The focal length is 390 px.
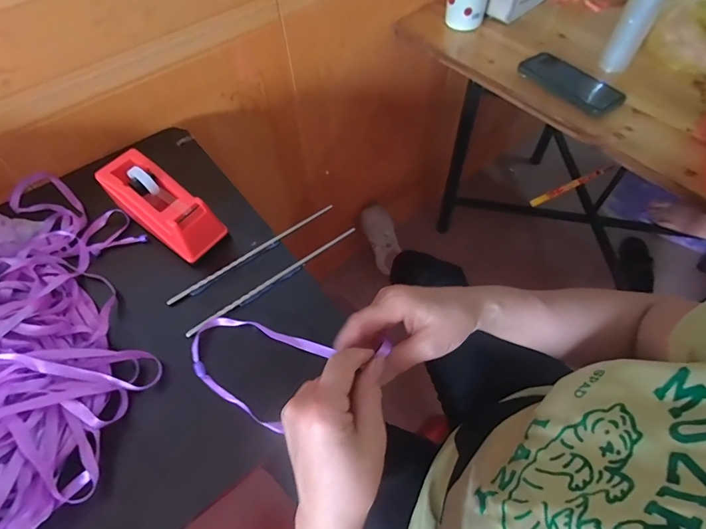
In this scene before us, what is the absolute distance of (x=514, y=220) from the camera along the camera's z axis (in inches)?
51.41

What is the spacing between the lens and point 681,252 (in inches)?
53.43

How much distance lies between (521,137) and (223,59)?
3.944 feet

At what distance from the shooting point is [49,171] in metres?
0.57

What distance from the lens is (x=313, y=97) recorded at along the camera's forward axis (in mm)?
773

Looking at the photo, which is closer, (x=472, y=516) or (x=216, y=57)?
(x=472, y=516)

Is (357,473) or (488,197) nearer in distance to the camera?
(357,473)

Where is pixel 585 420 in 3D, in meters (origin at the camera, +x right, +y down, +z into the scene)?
(0.171, 0.114, 0.288)

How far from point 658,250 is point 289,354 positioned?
144.5 centimetres

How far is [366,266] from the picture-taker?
117.7cm

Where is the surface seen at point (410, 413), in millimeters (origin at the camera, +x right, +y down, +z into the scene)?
(157, 404, 1062)

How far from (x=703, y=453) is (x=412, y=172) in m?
1.08

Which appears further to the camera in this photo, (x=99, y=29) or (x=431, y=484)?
(x=99, y=29)

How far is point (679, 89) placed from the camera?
65.2 cm

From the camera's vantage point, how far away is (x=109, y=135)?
589 mm

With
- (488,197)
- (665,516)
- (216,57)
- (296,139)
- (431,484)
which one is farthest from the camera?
(488,197)

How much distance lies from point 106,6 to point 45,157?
224 mm

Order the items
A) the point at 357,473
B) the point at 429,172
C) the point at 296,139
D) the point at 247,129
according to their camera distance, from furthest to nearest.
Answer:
the point at 429,172, the point at 296,139, the point at 247,129, the point at 357,473

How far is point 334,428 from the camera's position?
25.6 cm

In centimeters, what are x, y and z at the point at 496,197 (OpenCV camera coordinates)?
(59.1, -27.7, 161.3)

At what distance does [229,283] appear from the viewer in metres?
0.46

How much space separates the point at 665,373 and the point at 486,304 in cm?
12.9

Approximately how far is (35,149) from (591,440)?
72.3 centimetres
